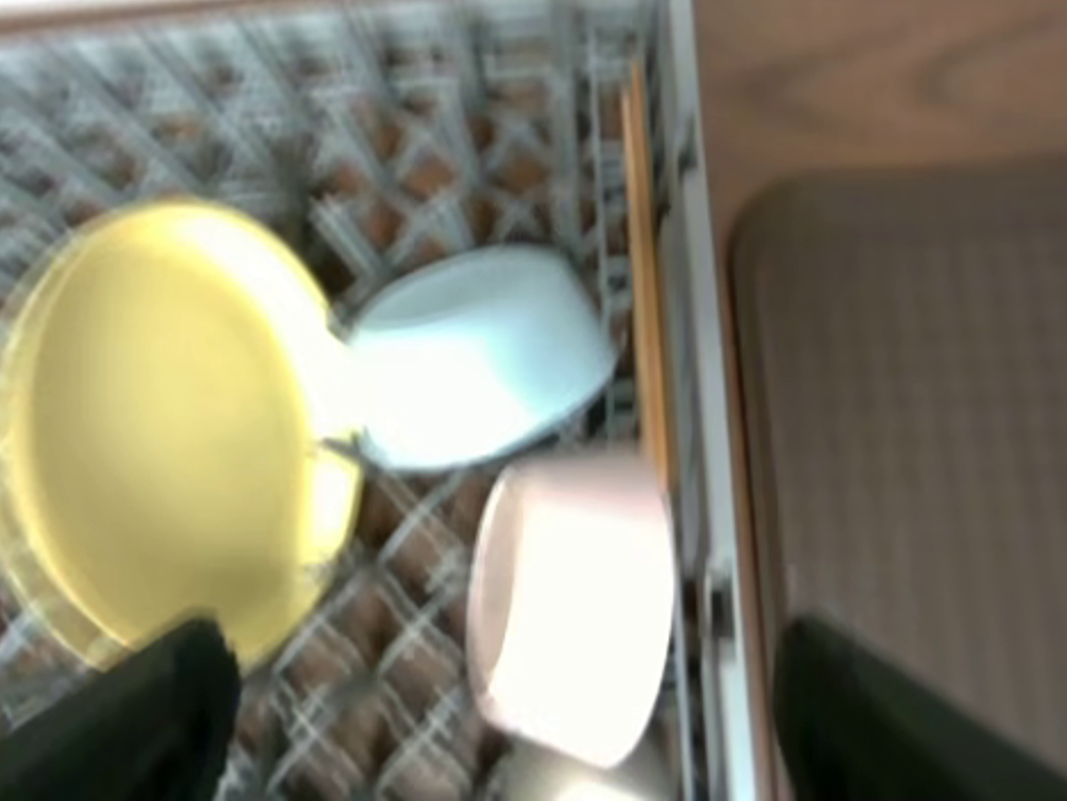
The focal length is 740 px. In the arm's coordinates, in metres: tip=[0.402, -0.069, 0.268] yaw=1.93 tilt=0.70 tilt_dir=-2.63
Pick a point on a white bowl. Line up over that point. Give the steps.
White bowl: at (579, 597)
Going straight down, the gripper lands at: (547, 603)
Offset right in the image ≈ 0.011 m
Offset up in the image ≈ 0.002 m
Image right, in the arm's axes = (cos(yaw), sin(yaw)) = (cos(1.93), sin(1.93)) = (-0.352, 0.936)
Image up, in the arm's axes = (-sin(yaw), cos(yaw)) = (-0.936, -0.352)
Move = offset right × image right + offset up × image up = 0.011 × (-0.352, 0.936) + 0.002 × (-0.936, -0.352) = (-0.006, 0.010) m
New position = tip + move = (0.402, -0.069) + (-0.006, 0.010) = (0.396, -0.059) m
Distance to move = √((-0.006)² + 0.010²) = 0.012 m
Already lined up (within 0.02 m)? 0.012 < 0.02, so yes
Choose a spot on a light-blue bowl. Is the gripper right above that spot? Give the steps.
Light-blue bowl: at (476, 358)
Going straight down, the gripper lands at: (547, 603)
Offset right in the image ≈ -0.026 m
Offset up in the image ≈ 0.087 m
Image right, in the arm's axes = (cos(yaw), sin(yaw)) = (cos(1.93), sin(1.93)) = (-0.352, 0.936)
Image up, in the arm's axes = (-sin(yaw), cos(yaw)) = (-0.936, -0.352)
Move = offset right × image right + offset up × image up = -0.026 × (-0.352, 0.936) + 0.087 × (-0.936, -0.352) = (-0.072, -0.055) m
New position = tip + move = (0.402, -0.069) + (-0.072, -0.055) = (0.330, -0.124) m
Distance to move = √((-0.072)² + (-0.055)²) = 0.091 m
Lined up (within 0.02 m)? 0.091 ≥ 0.02, so no
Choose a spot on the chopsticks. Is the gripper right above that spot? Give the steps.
Chopsticks: at (640, 256)
Going straight down, the gripper lands at: (547, 603)
Offset right in the image ≈ 0.040 m
Offset up in the image ≈ 0.149 m
Image right, in the arm's axes = (cos(yaw), sin(yaw)) = (cos(1.93), sin(1.93)) = (-0.352, 0.936)
Image up, in the arm's axes = (-sin(yaw), cos(yaw)) = (-0.936, -0.352)
Move = offset right × image right + offset up × image up = 0.040 × (-0.352, 0.936) + 0.149 × (-0.936, -0.352) = (-0.154, -0.015) m
New position = tip + move = (0.402, -0.069) + (-0.154, -0.015) = (0.248, -0.084) m
Distance to move = √((-0.154)² + (-0.015)²) = 0.155 m
Lined up (within 0.02 m)? 0.155 ≥ 0.02, so no
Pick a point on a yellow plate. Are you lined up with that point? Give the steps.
Yellow plate: at (171, 426)
Going straight down, the gripper lands at: (547, 603)
Offset right in the image ≈ -0.154 m
Offset up in the image ≈ 0.066 m
Image right, in the arm's axes = (cos(yaw), sin(yaw)) = (cos(1.93), sin(1.93)) = (-0.352, 0.936)
Image up, in the arm's axes = (-sin(yaw), cos(yaw)) = (-0.936, -0.352)
Move = offset right × image right + offset up × image up = -0.154 × (-0.352, 0.936) + 0.066 × (-0.936, -0.352) = (-0.008, -0.167) m
New position = tip + move = (0.402, -0.069) + (-0.008, -0.167) = (0.394, -0.236) m
Distance to move = √((-0.008)² + (-0.167)²) = 0.167 m
Lined up (within 0.02 m)? 0.167 ≥ 0.02, so no
